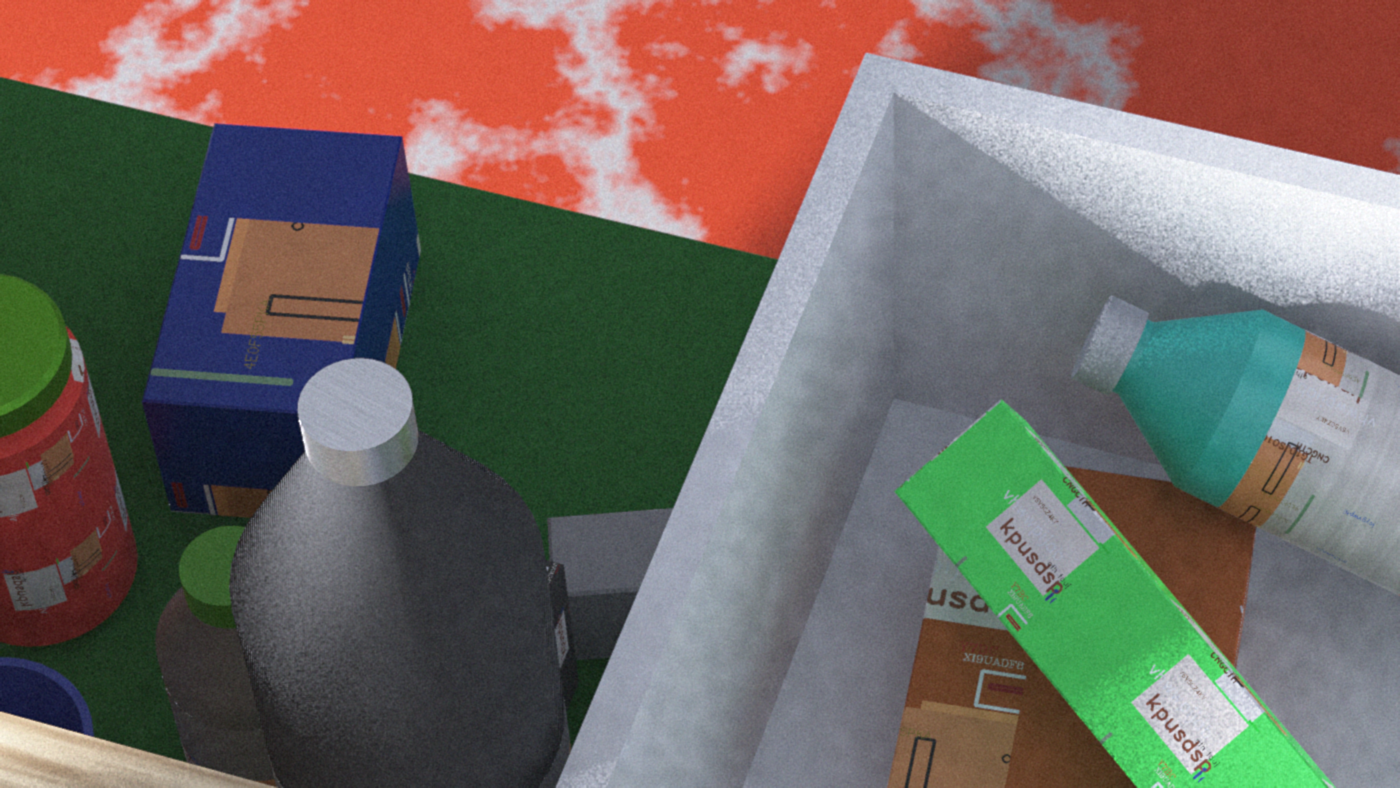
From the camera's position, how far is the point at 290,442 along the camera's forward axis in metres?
1.32

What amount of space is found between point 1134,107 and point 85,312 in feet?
3.45

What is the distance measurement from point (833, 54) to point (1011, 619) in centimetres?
122.2

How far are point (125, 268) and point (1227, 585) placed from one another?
1.449ft

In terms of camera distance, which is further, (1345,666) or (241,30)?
(241,30)

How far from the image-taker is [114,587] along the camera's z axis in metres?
1.32

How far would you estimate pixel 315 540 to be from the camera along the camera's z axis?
1.02 m

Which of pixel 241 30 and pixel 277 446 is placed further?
pixel 241 30

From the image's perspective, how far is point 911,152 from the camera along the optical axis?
1.26m

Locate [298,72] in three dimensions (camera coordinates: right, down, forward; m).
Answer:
(-0.250, -0.200, 2.383)

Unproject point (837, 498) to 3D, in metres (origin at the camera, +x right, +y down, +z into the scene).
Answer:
(0.047, 0.036, 1.320)

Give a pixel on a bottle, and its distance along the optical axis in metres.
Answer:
(1263, 426), 1.212 metres

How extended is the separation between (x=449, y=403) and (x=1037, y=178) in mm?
253

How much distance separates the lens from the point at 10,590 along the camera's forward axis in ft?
4.25

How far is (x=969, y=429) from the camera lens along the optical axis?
120.1 centimetres

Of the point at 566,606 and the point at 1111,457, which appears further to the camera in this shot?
the point at 1111,457

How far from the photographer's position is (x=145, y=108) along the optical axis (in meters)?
2.37

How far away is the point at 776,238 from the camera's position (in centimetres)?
228.9
